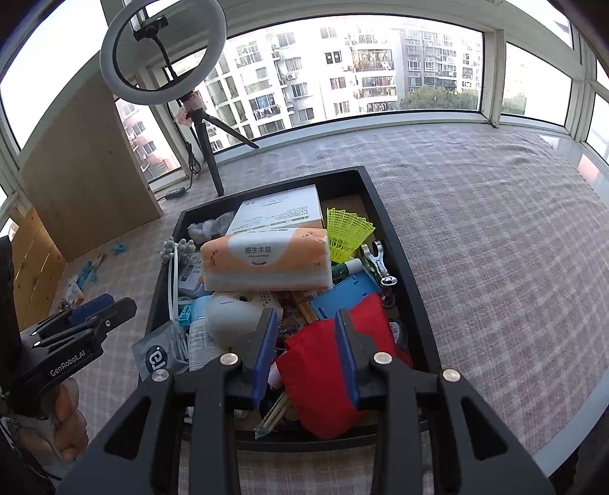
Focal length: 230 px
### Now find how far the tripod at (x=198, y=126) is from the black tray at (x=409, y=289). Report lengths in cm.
Approximately 45.9 cm

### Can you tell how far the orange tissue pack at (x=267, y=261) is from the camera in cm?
Approximately 18.5 cm

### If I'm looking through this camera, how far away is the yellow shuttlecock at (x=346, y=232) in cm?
Approximately 26.0 cm

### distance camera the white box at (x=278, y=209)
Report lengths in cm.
Approximately 30.0 cm

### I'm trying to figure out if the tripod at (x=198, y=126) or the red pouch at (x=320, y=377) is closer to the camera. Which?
The red pouch

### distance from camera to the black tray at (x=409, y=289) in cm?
Approximately 20.5 cm

